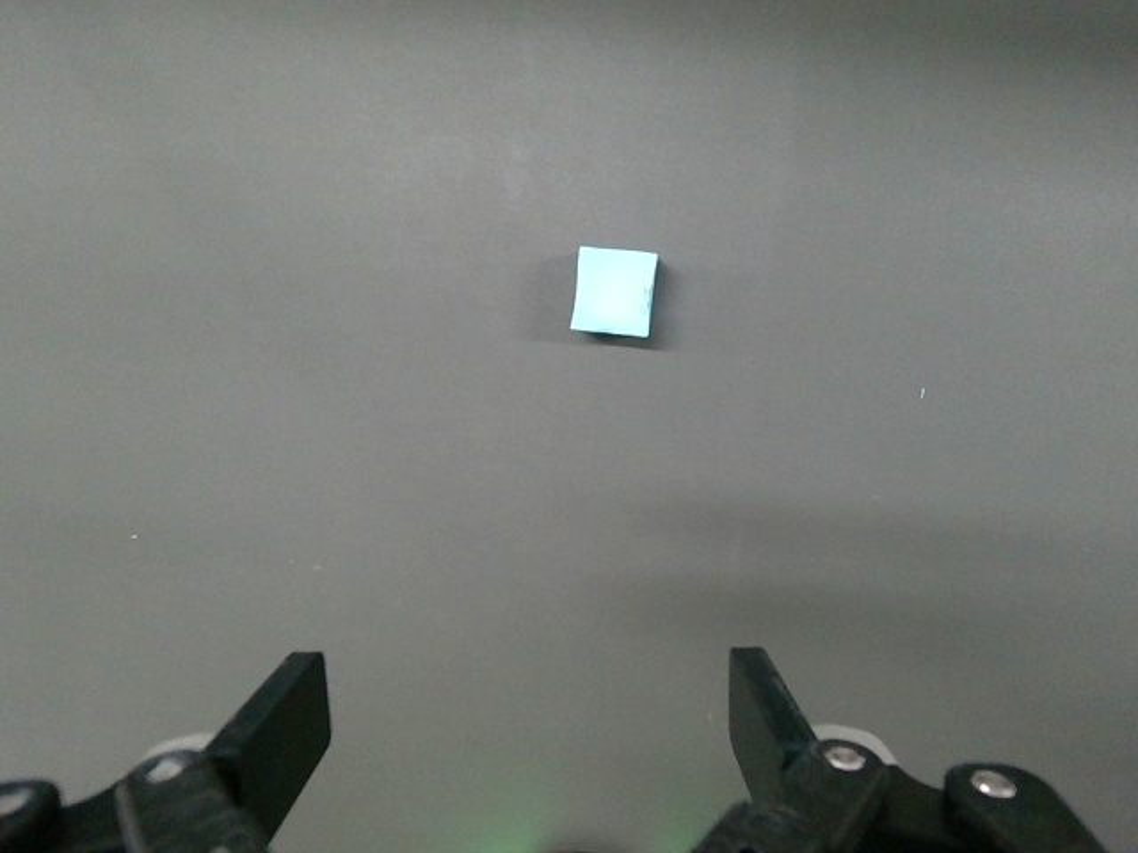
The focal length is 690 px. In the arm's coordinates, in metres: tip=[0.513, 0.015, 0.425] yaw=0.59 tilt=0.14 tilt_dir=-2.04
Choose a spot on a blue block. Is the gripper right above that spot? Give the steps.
Blue block: at (614, 276)
Going straight down, the gripper lands at: (624, 429)
Gap right in the image ~ -0.003 m
Gap up in the image ~ 0.123 m
Image right, in the arm's axes = (cos(yaw), sin(yaw)) = (cos(0.59), sin(0.59)) = (0.831, 0.556)
Image up, in the arm's axes = (-sin(yaw), cos(yaw)) = (-0.556, 0.831)
Move = gap right * image right + gap up * image up = -0.003 * (0.831, 0.556) + 0.123 * (-0.556, 0.831) = (-0.071, 0.101) m
New position = tip + move = (0.513, 0.015) + (-0.071, 0.101) = (0.442, 0.116) m
Length of the move = sqrt((-0.071)**2 + 0.101**2) = 0.123 m
Lined up (within 0.02 m)? 0.123 >= 0.02, so no
